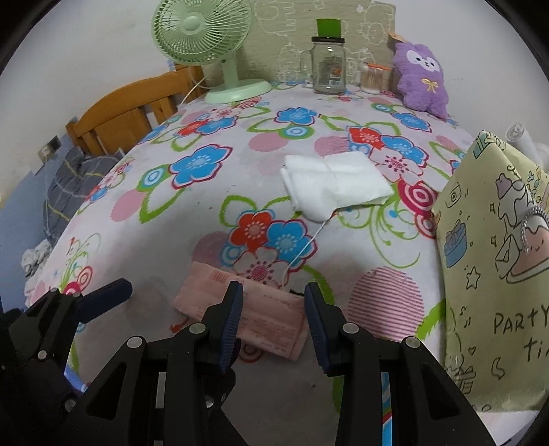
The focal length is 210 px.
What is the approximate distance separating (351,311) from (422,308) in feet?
0.175

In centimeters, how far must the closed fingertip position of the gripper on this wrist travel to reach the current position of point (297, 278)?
2.0

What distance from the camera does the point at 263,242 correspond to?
0.161 meters

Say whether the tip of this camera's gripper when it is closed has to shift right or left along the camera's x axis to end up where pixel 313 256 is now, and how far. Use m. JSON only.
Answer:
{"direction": "right", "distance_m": 0.028}

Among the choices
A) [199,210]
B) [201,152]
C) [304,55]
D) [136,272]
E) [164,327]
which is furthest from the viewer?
[304,55]

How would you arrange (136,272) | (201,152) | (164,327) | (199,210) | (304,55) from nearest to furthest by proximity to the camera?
(164,327), (136,272), (199,210), (201,152), (304,55)

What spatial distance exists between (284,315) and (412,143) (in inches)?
11.33

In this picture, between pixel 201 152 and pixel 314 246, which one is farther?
pixel 201 152

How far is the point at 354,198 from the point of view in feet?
0.506

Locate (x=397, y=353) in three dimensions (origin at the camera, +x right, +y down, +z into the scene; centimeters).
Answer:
(4.9, 4.7, 6.3)

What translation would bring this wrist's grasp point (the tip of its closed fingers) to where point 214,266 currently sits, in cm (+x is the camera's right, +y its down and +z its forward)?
(-4.5, -1.3, 2.4)

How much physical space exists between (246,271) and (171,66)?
0.732 m

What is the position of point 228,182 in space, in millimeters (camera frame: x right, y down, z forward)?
(-47, -55, 212)

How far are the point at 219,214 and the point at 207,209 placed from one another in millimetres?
16

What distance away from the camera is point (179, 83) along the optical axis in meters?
0.487

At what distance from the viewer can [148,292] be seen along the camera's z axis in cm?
14.4

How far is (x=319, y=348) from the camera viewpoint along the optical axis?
77 mm

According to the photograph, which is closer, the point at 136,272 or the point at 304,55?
the point at 136,272

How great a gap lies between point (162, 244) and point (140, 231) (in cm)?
4.0

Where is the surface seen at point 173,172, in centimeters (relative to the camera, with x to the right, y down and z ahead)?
(-12.7, -8.0, 24.1)

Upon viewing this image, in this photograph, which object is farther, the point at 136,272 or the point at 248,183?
the point at 248,183

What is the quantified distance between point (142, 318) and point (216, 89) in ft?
1.751

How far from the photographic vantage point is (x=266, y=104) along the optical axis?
0.355 m

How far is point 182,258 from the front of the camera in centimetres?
16.0

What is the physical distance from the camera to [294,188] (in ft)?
0.514

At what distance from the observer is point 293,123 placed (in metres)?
0.284

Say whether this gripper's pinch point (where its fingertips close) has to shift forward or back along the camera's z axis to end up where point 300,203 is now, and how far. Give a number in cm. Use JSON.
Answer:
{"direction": "forward", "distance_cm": 2.5}
